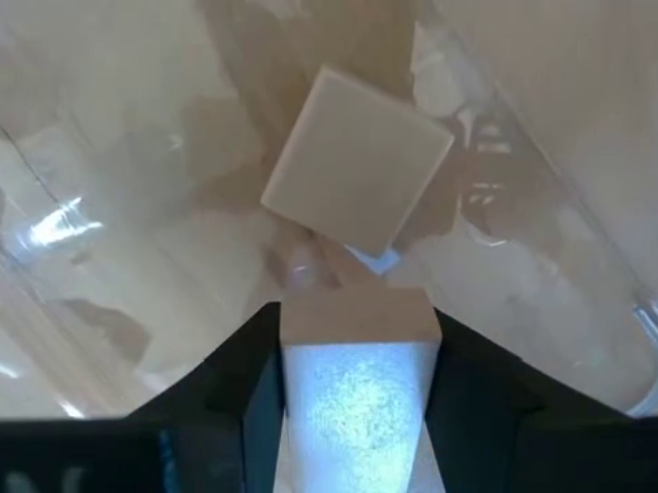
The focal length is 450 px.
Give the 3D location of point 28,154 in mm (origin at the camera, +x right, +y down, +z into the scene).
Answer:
(-90, -28, 128)

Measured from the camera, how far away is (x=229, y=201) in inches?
5.09

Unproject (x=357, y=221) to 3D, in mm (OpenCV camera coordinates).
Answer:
(7, -6, 111)

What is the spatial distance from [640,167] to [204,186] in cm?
11.7

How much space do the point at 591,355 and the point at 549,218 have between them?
46 millimetres

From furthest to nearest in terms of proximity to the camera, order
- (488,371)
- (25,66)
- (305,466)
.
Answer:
(25,66) → (305,466) → (488,371)

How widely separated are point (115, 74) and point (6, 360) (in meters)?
0.113

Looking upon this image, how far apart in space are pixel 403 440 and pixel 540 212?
71 mm

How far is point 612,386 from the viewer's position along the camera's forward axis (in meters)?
0.138

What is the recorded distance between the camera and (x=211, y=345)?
147mm

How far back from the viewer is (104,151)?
0.416ft

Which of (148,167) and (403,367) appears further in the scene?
(148,167)

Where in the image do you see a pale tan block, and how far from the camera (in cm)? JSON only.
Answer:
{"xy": [355, 359], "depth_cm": 8.1}

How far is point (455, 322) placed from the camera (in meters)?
0.091

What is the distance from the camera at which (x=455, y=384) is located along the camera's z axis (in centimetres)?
7.9

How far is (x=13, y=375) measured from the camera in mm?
157

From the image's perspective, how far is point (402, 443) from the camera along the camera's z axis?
94 millimetres
